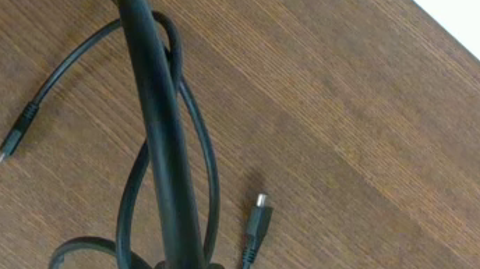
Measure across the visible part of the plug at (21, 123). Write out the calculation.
Physical size ≈ 4.7 cm
Endpoints: (0, 160), (34, 103)
Size in the image = √((34 − 0)² + (160 − 103)²) = 66 px
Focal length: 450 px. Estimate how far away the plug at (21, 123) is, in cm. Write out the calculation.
Depth = focal length × physical size ÷ size in the image = 450 × 4.7 ÷ 66 = 32.0 cm
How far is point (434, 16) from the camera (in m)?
0.383
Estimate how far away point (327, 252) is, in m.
0.349
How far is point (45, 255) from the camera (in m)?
0.316
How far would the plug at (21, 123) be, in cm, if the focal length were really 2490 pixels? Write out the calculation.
Depth = focal length × physical size ÷ size in the image = 2490 × 4.7 ÷ 66 = 177.3 cm
